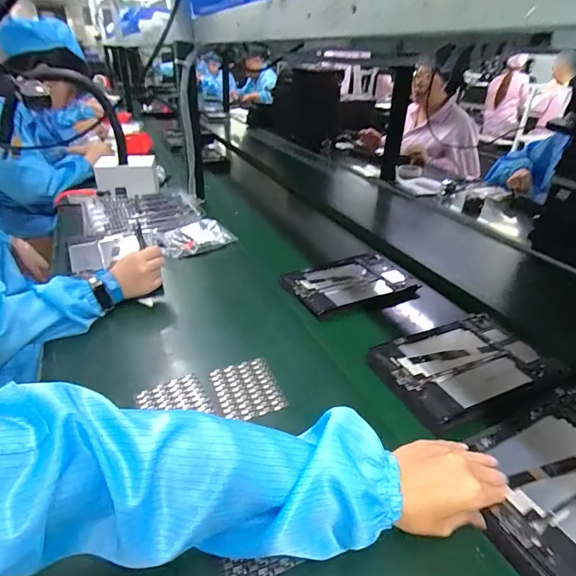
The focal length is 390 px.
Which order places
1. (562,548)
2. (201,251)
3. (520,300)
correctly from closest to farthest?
(562,548) → (201,251) → (520,300)

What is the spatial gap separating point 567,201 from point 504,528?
744 millimetres

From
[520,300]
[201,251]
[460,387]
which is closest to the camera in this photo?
[460,387]

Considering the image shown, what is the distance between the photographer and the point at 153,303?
0.710 meters

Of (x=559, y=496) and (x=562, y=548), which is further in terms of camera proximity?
(x=559, y=496)

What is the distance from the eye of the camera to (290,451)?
0.317 metres

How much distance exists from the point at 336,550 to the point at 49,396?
0.824ft

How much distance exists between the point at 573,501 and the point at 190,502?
1.164ft

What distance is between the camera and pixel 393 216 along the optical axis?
134.4 cm

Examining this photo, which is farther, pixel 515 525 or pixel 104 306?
pixel 104 306

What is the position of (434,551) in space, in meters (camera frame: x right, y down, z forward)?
(0.126, 0.227, 0.339)

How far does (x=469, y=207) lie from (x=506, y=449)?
2.984ft

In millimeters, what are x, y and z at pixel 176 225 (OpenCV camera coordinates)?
(-265, -149, 934)

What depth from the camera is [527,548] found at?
34.0 cm

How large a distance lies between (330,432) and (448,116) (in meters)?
1.694

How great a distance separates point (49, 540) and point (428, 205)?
4.114 feet

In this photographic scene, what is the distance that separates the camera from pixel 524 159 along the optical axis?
4.375 feet

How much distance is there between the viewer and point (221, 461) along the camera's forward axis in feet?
0.959

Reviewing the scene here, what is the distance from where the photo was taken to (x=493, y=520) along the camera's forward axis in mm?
360

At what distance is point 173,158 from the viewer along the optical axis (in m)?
1.724

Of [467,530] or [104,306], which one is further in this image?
[104,306]

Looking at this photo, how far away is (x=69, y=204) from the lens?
1.096 metres

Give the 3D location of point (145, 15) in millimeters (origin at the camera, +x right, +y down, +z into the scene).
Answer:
(-564, -1077, 1556)
